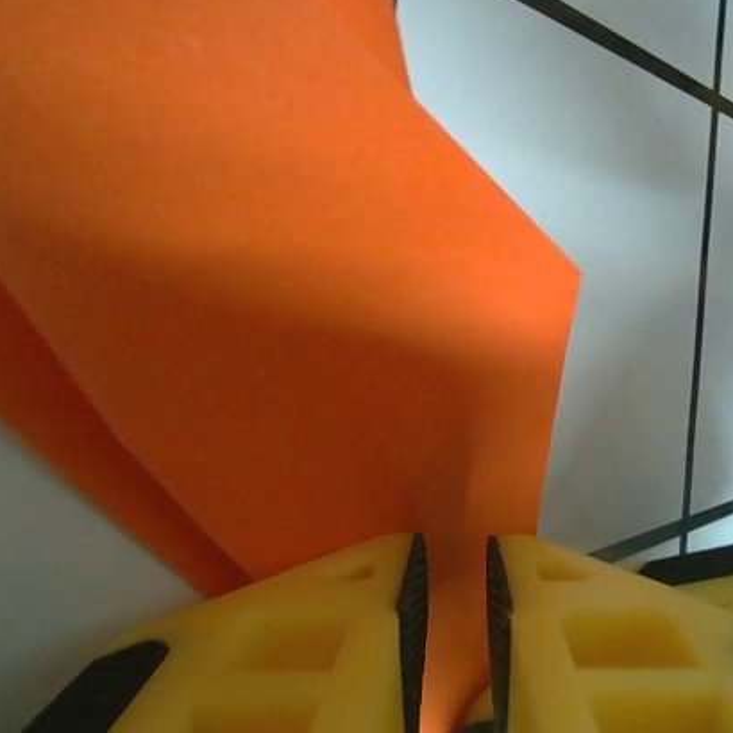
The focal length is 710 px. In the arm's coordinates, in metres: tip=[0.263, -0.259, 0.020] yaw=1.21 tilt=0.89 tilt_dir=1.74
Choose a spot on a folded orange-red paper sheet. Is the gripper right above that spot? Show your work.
Folded orange-red paper sheet: pixel (236, 233)
Spot straight below the gripper: (444, 560)
Gap right in the image ≈ -0.031 m
Gap up in the image ≈ 0.043 m
Image right, in the arm's axes = (cos(yaw), sin(yaw)) = (cos(1.21), sin(1.21)) = (0.353, 0.936)
Image up, in the arm's axes = (-sin(yaw), cos(yaw)) = (-0.936, 0.353)
Move = gap right · image right + gap up · image up = -0.031 · (0.353, 0.936) + 0.043 · (-0.936, 0.353) = (-0.051, -0.014) m
Target = tip + move = (0.263, -0.259) + (-0.051, -0.014) = (0.212, -0.273) m
Distance to move = √((-0.051)² + (-0.014)²) = 0.053 m
Lined up (within 0.02 m)? 0.053 ≥ 0.02, so no
